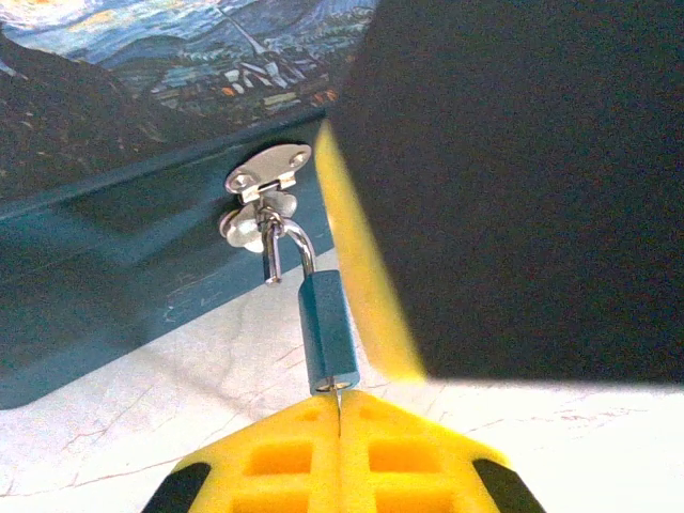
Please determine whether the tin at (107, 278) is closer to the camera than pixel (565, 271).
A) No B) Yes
A

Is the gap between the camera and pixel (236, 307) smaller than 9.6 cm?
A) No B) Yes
A

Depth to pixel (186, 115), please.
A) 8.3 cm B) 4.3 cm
A

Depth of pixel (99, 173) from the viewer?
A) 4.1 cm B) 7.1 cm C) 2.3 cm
B

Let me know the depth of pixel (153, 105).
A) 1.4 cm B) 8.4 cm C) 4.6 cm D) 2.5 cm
B

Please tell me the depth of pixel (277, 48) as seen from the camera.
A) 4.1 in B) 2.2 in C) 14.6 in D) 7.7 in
A

